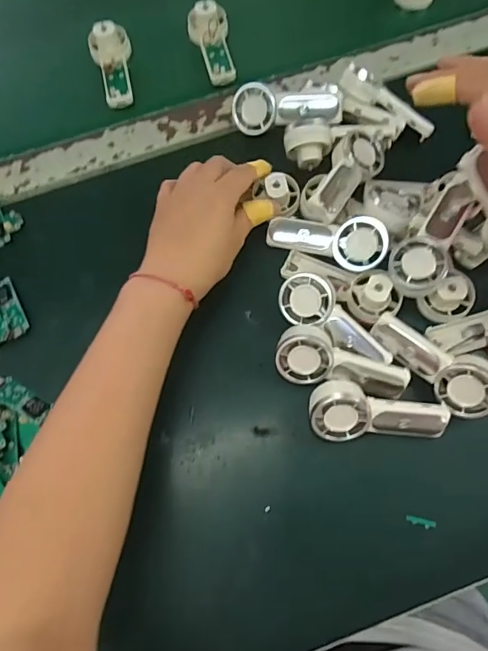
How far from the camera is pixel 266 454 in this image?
0.419m

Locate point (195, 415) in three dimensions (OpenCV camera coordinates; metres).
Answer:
(-0.042, 0.078, 0.390)

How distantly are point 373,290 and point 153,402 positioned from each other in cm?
17.2

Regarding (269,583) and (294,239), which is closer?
(294,239)

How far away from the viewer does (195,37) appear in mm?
445

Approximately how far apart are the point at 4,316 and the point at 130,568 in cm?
22.0

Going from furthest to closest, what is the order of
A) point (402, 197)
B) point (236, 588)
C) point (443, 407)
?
point (236, 588), point (402, 197), point (443, 407)

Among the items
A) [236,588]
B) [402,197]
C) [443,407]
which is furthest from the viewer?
[236,588]

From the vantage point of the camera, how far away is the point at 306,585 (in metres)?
0.399

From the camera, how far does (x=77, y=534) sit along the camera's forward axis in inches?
8.95

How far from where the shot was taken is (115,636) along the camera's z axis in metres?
0.334

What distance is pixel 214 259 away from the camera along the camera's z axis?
1.045ft

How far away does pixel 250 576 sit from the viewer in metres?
0.393

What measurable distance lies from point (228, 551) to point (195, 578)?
1.38 inches

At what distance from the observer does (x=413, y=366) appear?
1.061ft

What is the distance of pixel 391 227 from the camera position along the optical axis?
339 millimetres

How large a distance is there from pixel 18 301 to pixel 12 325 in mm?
21

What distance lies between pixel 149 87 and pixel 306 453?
24.94 inches

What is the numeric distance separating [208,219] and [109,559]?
0.220 meters

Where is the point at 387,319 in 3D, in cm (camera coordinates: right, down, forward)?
(10.3, -0.4, 32.3)

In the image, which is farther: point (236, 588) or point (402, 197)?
point (236, 588)

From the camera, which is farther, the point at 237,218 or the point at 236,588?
the point at 236,588

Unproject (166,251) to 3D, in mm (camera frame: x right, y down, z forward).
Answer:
(-53, -51, 311)
